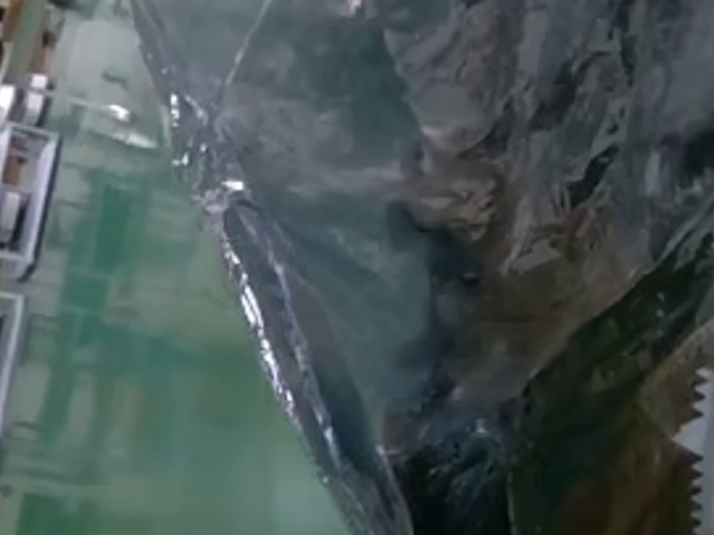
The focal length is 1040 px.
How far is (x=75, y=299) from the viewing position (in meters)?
5.452

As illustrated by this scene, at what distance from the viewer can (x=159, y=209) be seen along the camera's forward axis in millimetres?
4504

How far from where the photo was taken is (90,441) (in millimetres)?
4596

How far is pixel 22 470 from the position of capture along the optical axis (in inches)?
222.28

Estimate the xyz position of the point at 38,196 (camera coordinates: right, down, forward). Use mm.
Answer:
(-1971, -447, 6421)

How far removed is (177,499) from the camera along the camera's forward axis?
3.532 meters

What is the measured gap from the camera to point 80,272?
553.5 cm

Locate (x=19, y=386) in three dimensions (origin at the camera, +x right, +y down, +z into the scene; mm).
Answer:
(-1990, 692, 6211)

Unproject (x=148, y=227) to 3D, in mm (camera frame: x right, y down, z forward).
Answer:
(-911, -179, 4564)

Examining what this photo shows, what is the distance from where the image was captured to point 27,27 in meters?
4.538

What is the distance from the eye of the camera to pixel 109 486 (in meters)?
4.214

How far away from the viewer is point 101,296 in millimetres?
5029
